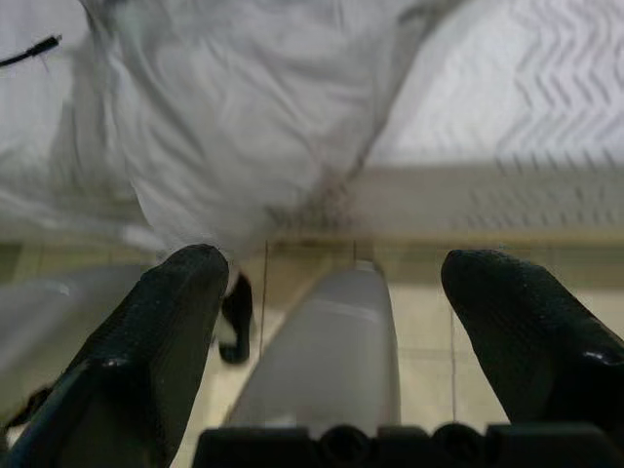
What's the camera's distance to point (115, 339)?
About 0.061 m.
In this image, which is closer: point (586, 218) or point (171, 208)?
Point (171, 208).
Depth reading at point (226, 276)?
About 0.110 m.
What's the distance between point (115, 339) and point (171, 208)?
About 0.369 m.
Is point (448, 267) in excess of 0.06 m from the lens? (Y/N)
Y.
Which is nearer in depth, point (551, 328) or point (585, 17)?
Point (551, 328).
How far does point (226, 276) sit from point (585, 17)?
About 0.431 m.
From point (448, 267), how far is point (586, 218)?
About 0.468 m.
